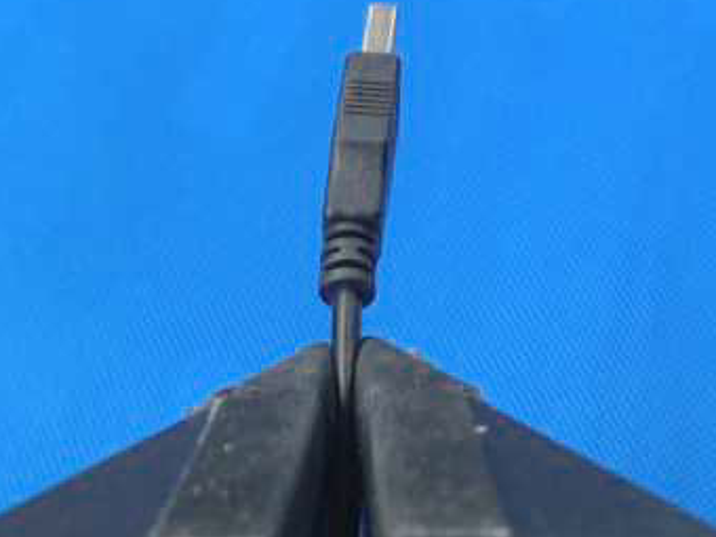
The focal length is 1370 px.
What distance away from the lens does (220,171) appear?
0.919 ft

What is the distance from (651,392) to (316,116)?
9.1cm

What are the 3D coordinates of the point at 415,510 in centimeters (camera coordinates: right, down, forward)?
(0.4, 1.8, 10.1)

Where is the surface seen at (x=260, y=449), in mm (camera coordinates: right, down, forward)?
(-8, 15, 116)

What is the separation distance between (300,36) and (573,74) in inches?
2.34

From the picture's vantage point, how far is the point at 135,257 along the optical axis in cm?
26.9

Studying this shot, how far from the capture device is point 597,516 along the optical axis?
0.099 metres

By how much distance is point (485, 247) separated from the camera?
0.269 metres

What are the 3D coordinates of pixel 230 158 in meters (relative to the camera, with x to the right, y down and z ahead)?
(-0.026, -0.022, 0.282)

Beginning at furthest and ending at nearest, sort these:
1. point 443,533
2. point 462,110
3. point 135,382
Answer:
point 462,110 > point 135,382 > point 443,533

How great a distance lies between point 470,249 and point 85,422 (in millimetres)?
81

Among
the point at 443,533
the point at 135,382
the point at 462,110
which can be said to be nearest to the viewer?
the point at 443,533

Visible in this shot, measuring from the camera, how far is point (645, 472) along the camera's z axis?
9.51 inches

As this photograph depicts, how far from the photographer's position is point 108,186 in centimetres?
27.8

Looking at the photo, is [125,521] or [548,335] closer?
[125,521]

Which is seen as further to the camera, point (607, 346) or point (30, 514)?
point (607, 346)

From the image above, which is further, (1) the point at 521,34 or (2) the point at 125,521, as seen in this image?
(1) the point at 521,34

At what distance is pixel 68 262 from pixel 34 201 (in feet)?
0.056

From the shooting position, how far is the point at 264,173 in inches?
11.01

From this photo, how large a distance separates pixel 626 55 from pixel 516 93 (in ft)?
0.085

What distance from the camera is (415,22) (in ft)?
0.990

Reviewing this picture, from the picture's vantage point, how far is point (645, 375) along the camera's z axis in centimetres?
25.2

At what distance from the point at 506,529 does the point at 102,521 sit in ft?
0.097
